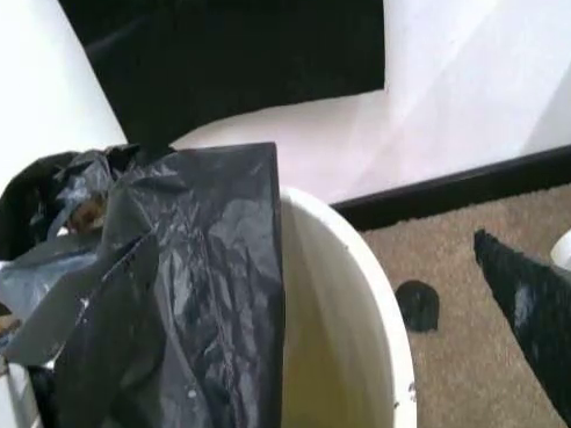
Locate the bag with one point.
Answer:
(180, 316)

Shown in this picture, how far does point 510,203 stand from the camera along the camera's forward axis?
54.9cm

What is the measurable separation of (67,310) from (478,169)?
56.2cm

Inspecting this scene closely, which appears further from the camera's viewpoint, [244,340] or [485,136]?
[485,136]

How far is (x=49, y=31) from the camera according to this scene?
15.95 inches

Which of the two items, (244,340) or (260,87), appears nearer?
(244,340)

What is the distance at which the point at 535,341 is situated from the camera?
0.302 ft

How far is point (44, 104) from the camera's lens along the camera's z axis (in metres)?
0.450

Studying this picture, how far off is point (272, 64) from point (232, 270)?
0.920 ft

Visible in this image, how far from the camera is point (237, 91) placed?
0.425 metres

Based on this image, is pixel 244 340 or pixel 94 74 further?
pixel 94 74

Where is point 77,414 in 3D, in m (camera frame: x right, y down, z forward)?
(-0.042, 0.030, 0.073)

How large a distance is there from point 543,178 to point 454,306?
0.204m

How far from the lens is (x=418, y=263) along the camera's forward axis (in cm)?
53.3

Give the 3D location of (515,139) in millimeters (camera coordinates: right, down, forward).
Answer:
(309, -74, 514)

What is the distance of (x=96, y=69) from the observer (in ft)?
1.305

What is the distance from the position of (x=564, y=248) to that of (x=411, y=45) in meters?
0.270

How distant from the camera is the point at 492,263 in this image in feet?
0.358
